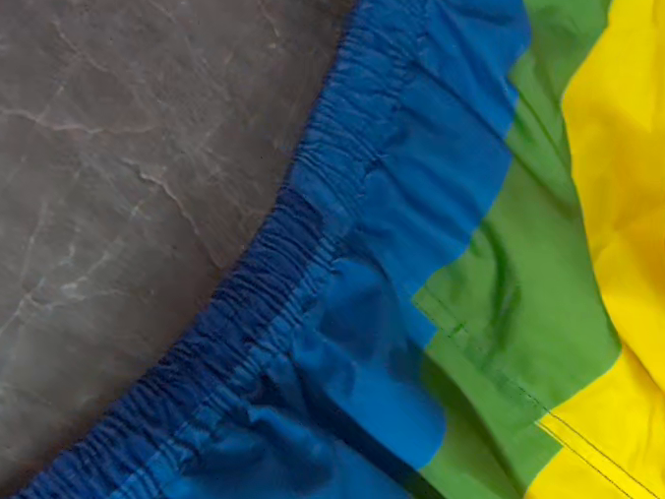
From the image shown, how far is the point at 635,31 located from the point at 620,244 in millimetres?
88

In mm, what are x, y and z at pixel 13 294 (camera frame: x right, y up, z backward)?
(-100, -14, -202)

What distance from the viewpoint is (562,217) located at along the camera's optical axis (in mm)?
273

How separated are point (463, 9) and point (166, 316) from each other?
15.9 cm

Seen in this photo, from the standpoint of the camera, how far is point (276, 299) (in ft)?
0.73

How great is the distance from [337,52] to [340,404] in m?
0.12

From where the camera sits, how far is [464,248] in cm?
25.1

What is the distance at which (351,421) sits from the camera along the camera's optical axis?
0.734 ft

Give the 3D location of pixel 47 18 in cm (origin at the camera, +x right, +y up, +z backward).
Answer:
(-9.4, 7.0, -21.8)

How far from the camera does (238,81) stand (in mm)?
242

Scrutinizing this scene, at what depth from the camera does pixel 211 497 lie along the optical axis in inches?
7.96

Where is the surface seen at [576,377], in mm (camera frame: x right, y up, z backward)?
(94, -48, -262)

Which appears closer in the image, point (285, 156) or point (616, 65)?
point (285, 156)

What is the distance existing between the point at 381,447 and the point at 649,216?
163 millimetres

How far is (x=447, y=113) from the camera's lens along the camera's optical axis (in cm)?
25.7

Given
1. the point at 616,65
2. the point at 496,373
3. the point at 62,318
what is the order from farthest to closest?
the point at 616,65 → the point at 496,373 → the point at 62,318

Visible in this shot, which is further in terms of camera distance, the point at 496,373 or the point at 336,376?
the point at 496,373

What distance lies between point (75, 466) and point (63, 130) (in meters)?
0.10

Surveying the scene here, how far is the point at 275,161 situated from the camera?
24.3 centimetres

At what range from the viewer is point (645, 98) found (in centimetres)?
30.5

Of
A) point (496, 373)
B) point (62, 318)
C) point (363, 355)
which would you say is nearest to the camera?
point (62, 318)

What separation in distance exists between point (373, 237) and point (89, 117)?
0.10 m

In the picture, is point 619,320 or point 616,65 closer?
point 619,320
